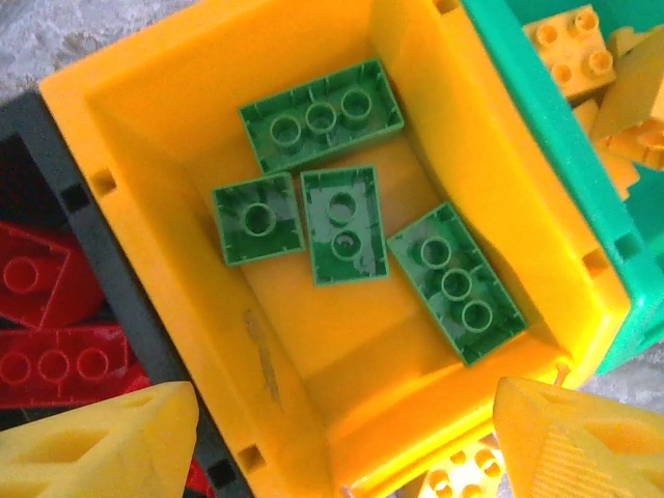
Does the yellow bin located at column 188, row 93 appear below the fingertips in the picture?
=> no
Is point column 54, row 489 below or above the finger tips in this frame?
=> below
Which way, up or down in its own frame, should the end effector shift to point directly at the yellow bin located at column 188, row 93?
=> up
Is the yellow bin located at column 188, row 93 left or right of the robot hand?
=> left
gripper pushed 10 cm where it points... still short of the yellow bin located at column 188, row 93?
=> no
